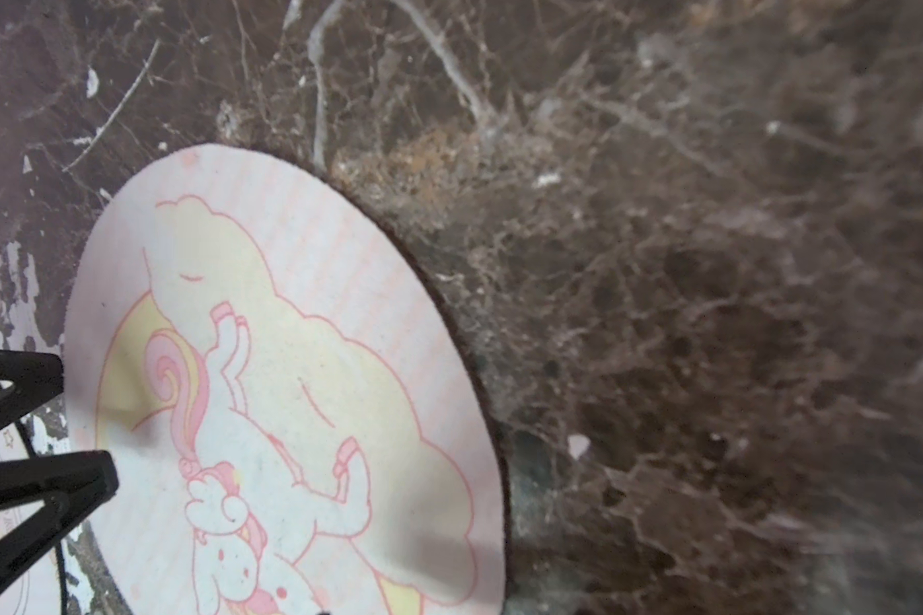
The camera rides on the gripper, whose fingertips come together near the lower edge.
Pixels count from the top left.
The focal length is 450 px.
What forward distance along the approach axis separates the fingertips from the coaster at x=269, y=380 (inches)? Roughly 1.8 inches
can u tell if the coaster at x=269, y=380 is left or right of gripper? Left
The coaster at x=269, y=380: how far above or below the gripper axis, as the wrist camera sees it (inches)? Up: 0.8 inches
